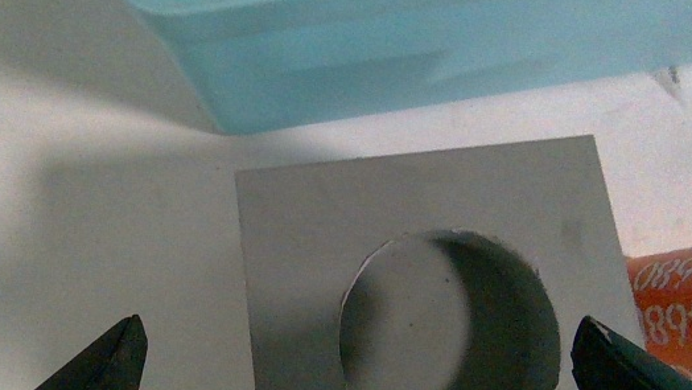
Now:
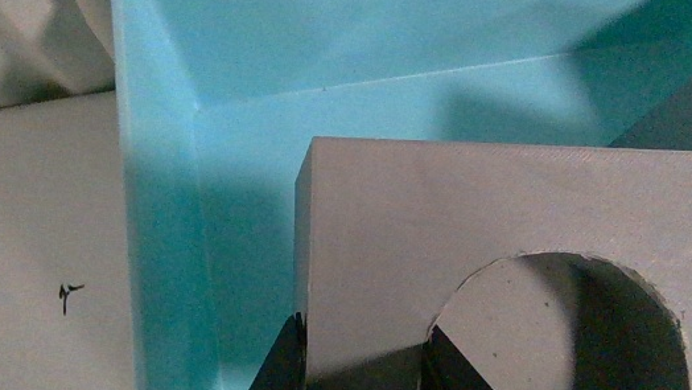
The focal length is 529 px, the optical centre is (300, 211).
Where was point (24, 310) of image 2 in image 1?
out of view
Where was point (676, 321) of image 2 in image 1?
moved
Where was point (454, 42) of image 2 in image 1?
out of view
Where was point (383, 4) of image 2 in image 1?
out of view
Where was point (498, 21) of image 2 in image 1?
out of view
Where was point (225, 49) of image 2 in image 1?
out of view
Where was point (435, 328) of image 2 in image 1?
on the gripper
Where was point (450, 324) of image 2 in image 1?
moved
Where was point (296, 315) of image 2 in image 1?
on the gripper
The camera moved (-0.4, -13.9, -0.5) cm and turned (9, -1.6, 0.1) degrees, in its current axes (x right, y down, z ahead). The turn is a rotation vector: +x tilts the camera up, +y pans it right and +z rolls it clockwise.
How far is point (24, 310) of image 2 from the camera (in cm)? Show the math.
Same point in image 1: out of view, so can't triangulate
Estimated depth: about 25.3 cm
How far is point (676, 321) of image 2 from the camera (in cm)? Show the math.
Same point in image 1: it moved, so can't triangulate
Estimated depth: about 9.6 cm
